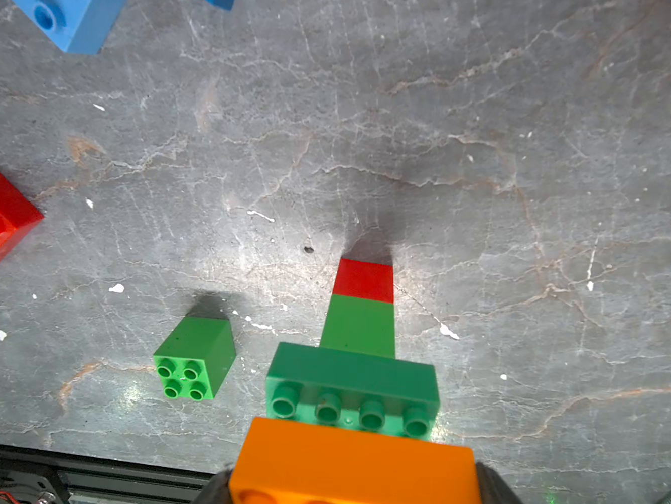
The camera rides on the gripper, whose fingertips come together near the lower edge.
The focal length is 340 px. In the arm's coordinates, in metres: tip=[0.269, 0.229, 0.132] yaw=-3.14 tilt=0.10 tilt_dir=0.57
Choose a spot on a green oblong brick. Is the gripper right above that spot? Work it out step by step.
Green oblong brick: pixel (353, 373)
Spot straight below the gripper: (357, 488)
Gap right in the image ≈ -0.005 m
Gap up in the image ≈ 0.006 m
Image right, in the arm's axes = (cos(yaw), sin(yaw)) = (cos(-3.14), sin(-3.14)) = (-1.000, -0.002)
Image up, in the arm's axes = (-sin(yaw), cos(yaw)) = (0.002, -1.000)
Move = gap right * image right + gap up * image up = -0.005 * (-1.000, -0.002) + 0.006 * (0.002, -1.000) = (0.005, -0.006) m
Target = tip + move = (0.269, 0.229) + (0.005, -0.006) = (0.274, 0.223) m
Length of the move = sqrt(0.005^2 + (-0.006)^2) = 0.008 m
Lined up (within 0.02 m)? 0.008 < 0.02, so yes
